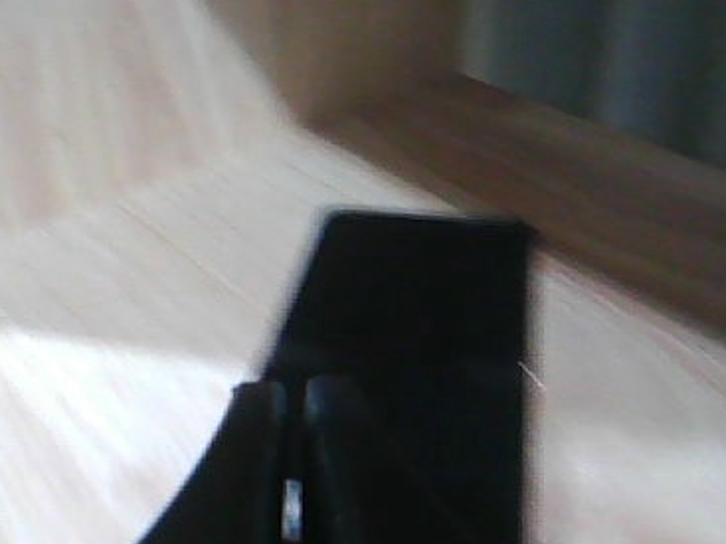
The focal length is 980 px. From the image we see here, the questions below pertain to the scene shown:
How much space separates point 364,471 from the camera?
0.094m

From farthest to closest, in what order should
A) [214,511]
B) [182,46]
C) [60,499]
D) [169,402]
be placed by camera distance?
[182,46] > [169,402] > [60,499] > [214,511]

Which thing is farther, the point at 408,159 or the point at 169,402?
the point at 408,159

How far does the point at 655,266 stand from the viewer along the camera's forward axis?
1.100ft

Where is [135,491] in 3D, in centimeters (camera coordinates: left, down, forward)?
(5.8, 5.6, 25.1)

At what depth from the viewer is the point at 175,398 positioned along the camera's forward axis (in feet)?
0.924

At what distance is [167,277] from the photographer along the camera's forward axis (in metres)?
0.335

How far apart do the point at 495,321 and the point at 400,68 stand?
0.612 feet

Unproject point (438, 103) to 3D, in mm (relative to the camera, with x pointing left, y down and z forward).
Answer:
(-35, -78, 452)

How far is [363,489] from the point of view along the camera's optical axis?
3.59 inches

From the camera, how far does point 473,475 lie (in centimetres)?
24.7

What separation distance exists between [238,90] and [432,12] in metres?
0.111

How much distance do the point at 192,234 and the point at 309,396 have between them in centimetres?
25.7

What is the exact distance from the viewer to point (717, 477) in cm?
25.3

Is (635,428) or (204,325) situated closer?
(635,428)

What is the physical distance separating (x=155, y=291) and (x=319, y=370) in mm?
75

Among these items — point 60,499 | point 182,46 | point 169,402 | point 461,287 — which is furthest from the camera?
point 182,46

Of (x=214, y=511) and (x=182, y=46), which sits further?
(x=182, y=46)

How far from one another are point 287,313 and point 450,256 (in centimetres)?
6.2

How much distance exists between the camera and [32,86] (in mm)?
333

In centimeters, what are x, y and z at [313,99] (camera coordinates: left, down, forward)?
(2.1, -7.5, 42.4)

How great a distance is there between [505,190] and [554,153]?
41mm

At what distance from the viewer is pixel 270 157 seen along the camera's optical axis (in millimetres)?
410
